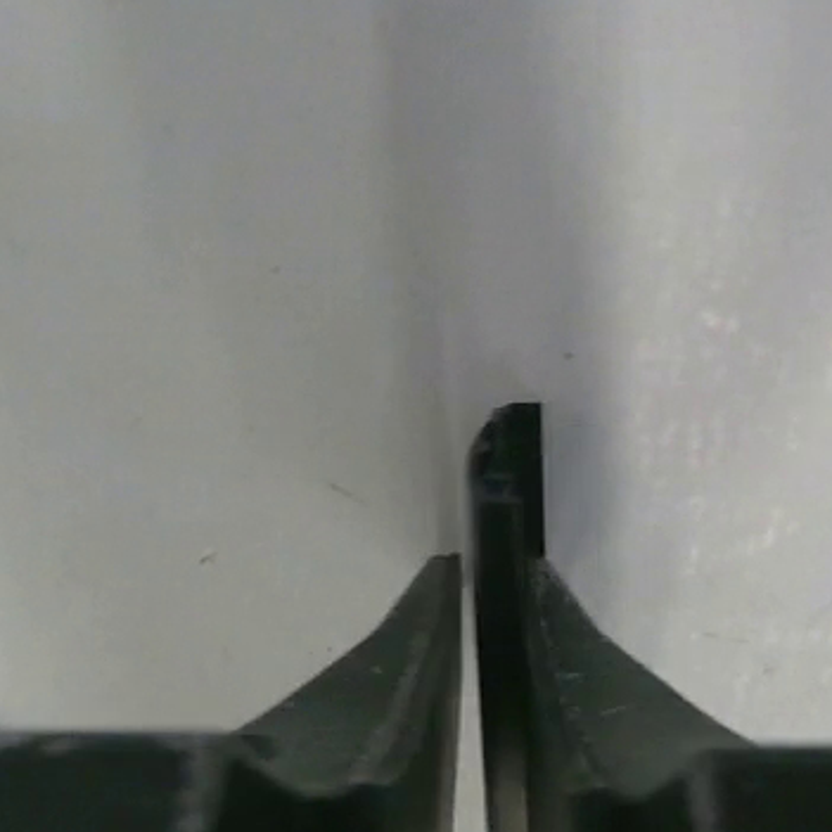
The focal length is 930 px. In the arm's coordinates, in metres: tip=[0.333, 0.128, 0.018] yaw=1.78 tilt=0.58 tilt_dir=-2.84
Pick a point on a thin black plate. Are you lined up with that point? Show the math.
Thin black plate: at (510, 477)
Where the gripper would land: (486, 576)
Gap right in the picture ≈ 0.004 m
Gap up in the picture ≈ 0.019 m
Picture right, in the arm's axes = (cos(yaw), sin(yaw)) = (cos(1.78), sin(1.78)) = (-0.208, 0.978)
Picture up, in the arm's axes = (-sin(yaw), cos(yaw)) = (-0.978, -0.208)
Move = gap right · picture right + gap up · picture up = 0.004 · (-0.208, 0.978) + 0.019 · (-0.978, -0.208) = (-0.019, 0.000) m
Goal = tip + move = (0.333, 0.128) + (-0.019, 0.000) = (0.314, 0.128) m
Length of the move = √((-0.019)² + 0.000²) = 0.019 m
Lined up (within 0.02 m)? 0.019 < 0.02, so yes
